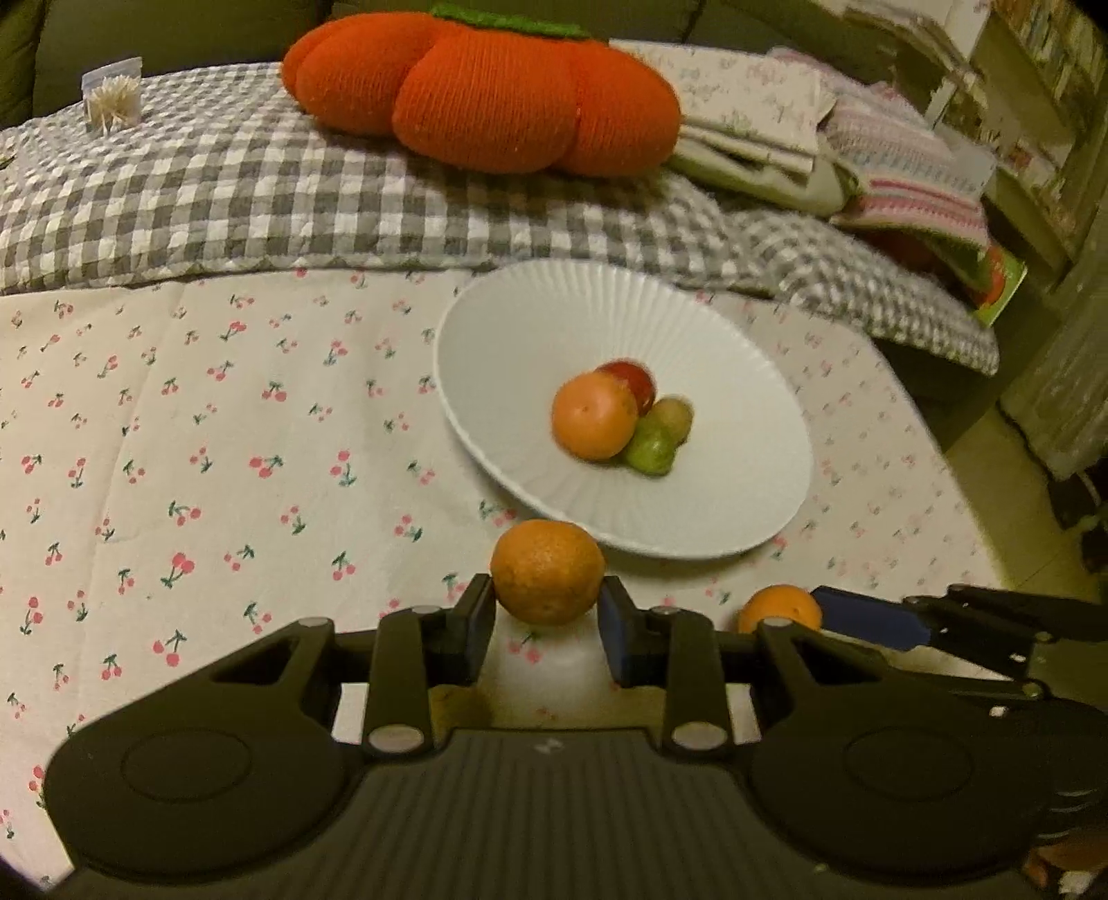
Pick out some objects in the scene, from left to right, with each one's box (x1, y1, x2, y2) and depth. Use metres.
1. checkered blanket: [0, 64, 997, 372]; 0.266 m
2. orange knitted pumpkin cushion: [281, 12, 680, 177]; 0.266 m
3. white plate: [434, 260, 812, 559]; 0.276 m
4. red tomato: [597, 359, 656, 416]; 0.271 m
5. folded floral fabric: [612, 41, 827, 157]; 0.479 m
6. green fruit: [623, 416, 677, 476]; 0.252 m
7. green fruit: [647, 396, 693, 446]; 0.272 m
8. folded floral fabric: [771, 50, 989, 250]; 0.483 m

